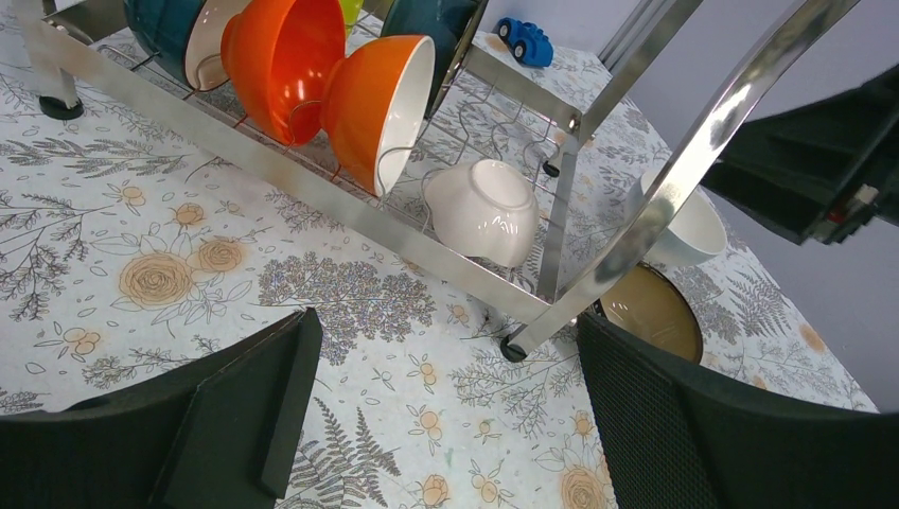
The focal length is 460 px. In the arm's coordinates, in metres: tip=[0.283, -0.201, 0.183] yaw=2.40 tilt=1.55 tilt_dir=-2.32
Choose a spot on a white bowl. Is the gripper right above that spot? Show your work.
White bowl: at (478, 195)
Where the gripper would land: (328, 454)
Offset right in the image ≈ 0.061 m
Offset up in the image ≈ 0.164 m
Image right, in the arm's axes = (cos(yaw), sin(yaw)) = (cos(2.40), sin(2.40)) = (-0.737, 0.675)
Image up, in the arm's axes = (-sin(yaw), cos(yaw)) = (-0.675, -0.737)
Move = offset right × image right + offset up × image up = 0.061 × (-0.737, 0.675) + 0.164 × (-0.675, -0.737) = (-0.156, -0.080) m
New position = tip + move = (0.283, -0.201) + (-0.156, -0.080) = (0.127, -0.281) m
Length of the move = √((-0.156)² + (-0.080)²) = 0.175 m
Lined up (within 0.02 m)? 0.175 ≥ 0.02, so no
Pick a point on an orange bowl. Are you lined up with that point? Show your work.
Orange bowl: at (379, 85)
Where the gripper would land: (328, 454)
Offset right in the image ≈ -0.030 m, ignoring height (the point only appears right of the landing spot because of the viewpoint)
Offset up in the image ≈ 0.181 m
Image right, in the arm's axes = (cos(yaw), sin(yaw)) = (cos(2.40), sin(2.40)) = (-0.737, 0.675)
Image up, in the arm's axes = (-sin(yaw), cos(yaw)) = (-0.675, -0.737)
Move = offset right × image right + offset up × image up = -0.030 × (-0.737, 0.675) + 0.181 × (-0.675, -0.737) = (-0.100, -0.154) m
New position = tip + move = (0.283, -0.201) + (-0.100, -0.154) = (0.183, -0.355) m
Length of the move = √((-0.100)² + (-0.154)²) = 0.184 m
Lined up (within 0.02 m)? 0.184 ≥ 0.02, so no
